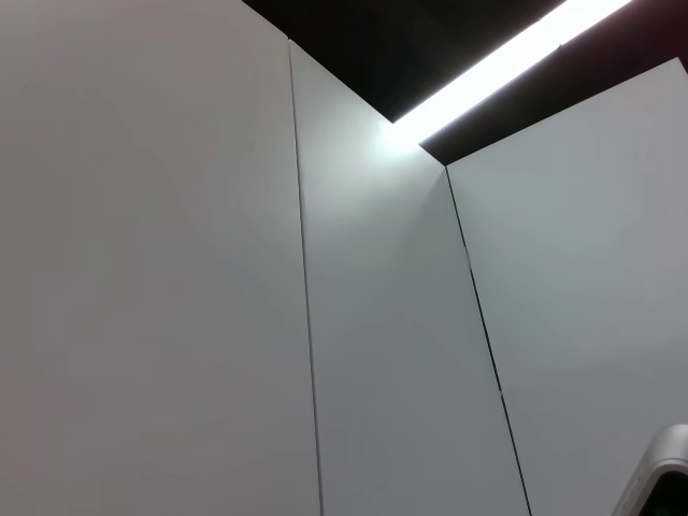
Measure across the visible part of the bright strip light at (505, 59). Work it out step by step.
Physical span ~ 12.6 cm
Opposite edges: (498, 49), (516, 76)
Apparent span = sqrt((516 - 498)**2 + (76 - 49)**2) = 32 px
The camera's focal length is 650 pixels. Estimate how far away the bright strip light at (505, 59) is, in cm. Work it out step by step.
Distance from the camera = focal length * physical span / apparent span = 650 * 12.6 / 32 = 255.9 cm
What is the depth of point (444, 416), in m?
0.800
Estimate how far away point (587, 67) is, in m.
2.867
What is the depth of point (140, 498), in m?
0.430
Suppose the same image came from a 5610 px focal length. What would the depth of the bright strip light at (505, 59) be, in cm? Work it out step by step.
Distance from the camera = focal length * physical span / apparent span = 5610 * 12.6 / 32 = 2208.9 cm
